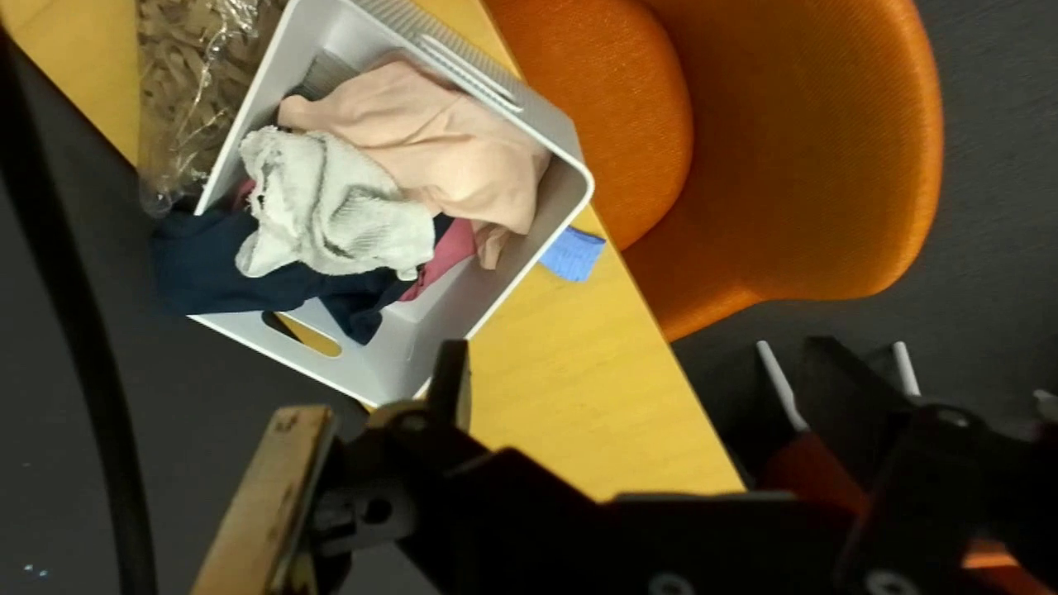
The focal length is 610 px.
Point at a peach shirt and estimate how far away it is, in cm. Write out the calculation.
Position in the image: (463, 157)
Edges: (340, 85), (531, 219)
Size in the image = √((531 − 340)² + (219 − 85)²) = 233 px
Physical size ≈ 22.7 cm
Depth = focal length × physical size / size in the image = 610 × 22.7 / 233 = 59.4 cm
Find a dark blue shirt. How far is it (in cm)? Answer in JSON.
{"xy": [214, 264], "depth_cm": 60.8}
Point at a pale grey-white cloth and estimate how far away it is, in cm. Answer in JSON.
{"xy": [340, 207], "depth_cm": 58.2}
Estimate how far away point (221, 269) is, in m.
0.615
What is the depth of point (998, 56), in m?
1.363
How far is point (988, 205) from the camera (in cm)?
155.0
